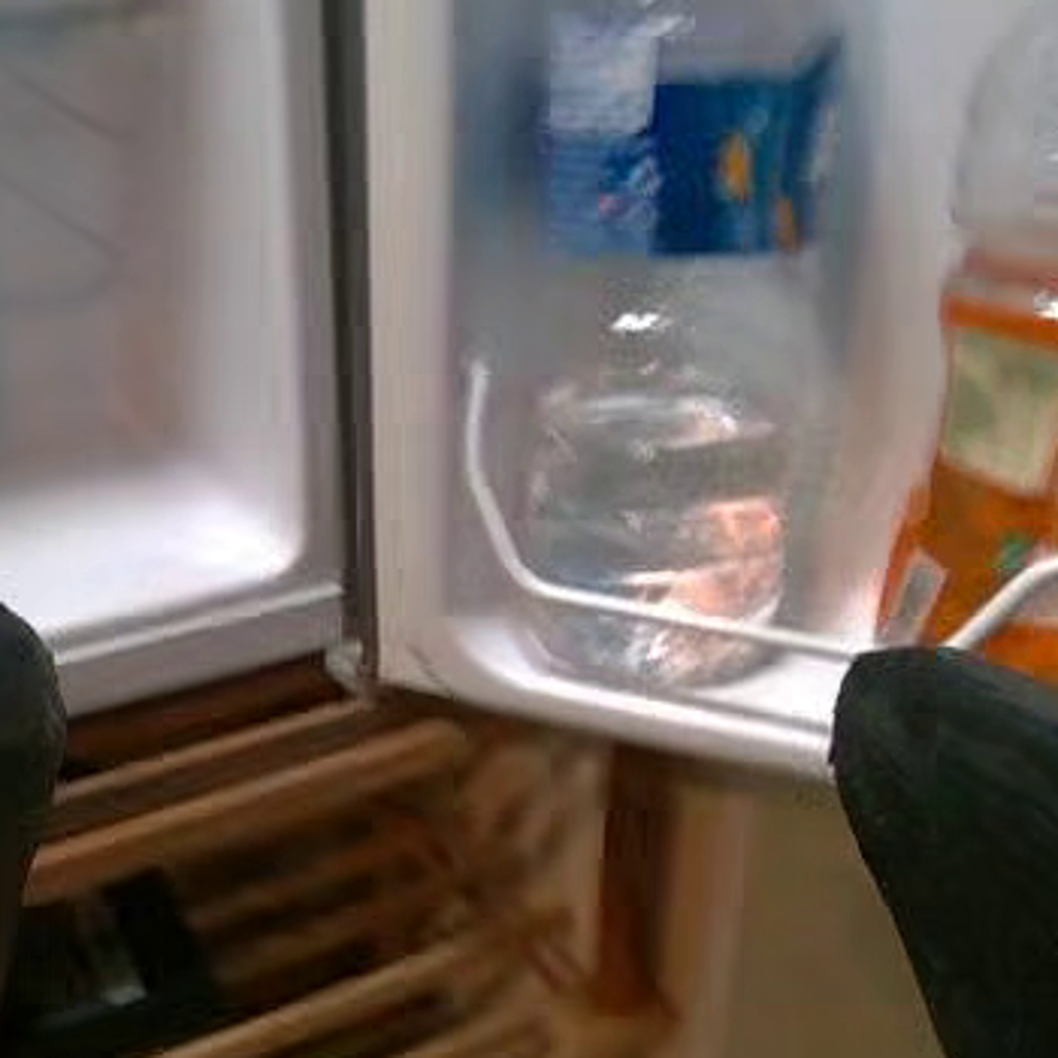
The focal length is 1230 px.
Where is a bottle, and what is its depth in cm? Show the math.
Pixel: (690, 31)
Edges: (549, 222), (812, 236)
Size in the image = √((812 - 549)² + (236 - 222)²) = 263 px
Physical size ≈ 5.4 cm
Depth = focal length · physical size / size in the image = 1230 · 5.4 / 263 = 25.3 cm
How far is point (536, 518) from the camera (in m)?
0.29
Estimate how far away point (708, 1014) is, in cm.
53.8
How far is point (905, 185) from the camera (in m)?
0.26
